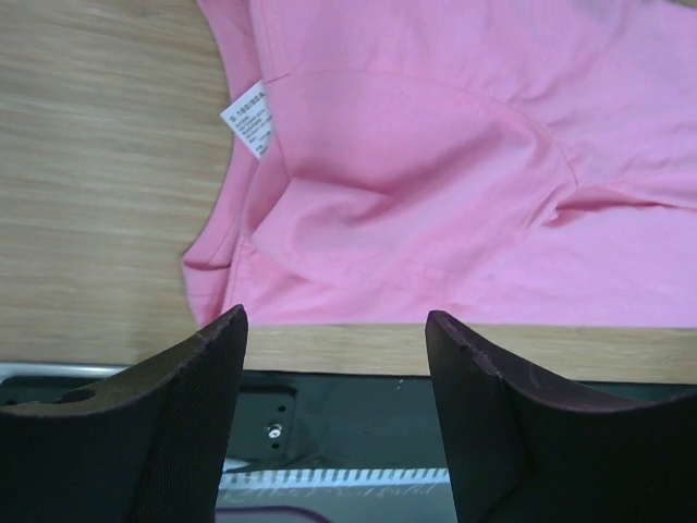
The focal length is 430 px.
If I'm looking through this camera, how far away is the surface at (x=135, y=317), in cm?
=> That's 28.3 cm.
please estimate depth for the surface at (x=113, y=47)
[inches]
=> Around 8.4 in.
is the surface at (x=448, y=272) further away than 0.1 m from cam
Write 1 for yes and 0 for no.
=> 1
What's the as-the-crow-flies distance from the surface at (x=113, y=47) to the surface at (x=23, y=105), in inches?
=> The distance is about 2.2 in.
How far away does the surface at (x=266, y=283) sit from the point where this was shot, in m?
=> Close to 0.286 m.
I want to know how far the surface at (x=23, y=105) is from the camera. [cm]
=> About 21.8 cm from the camera.
